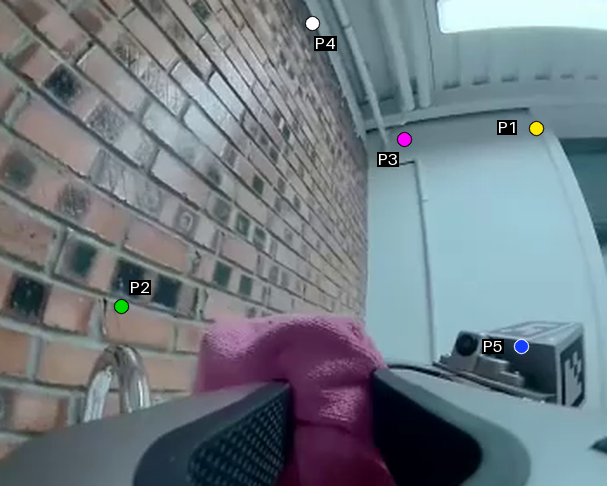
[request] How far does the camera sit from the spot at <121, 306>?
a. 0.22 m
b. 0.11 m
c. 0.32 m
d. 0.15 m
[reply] c.
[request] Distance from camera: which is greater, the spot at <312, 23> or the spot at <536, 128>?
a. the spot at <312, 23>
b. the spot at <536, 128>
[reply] b.
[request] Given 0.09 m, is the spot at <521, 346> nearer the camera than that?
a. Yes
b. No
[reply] b.
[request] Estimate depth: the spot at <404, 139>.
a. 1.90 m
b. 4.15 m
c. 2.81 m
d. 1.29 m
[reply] a.
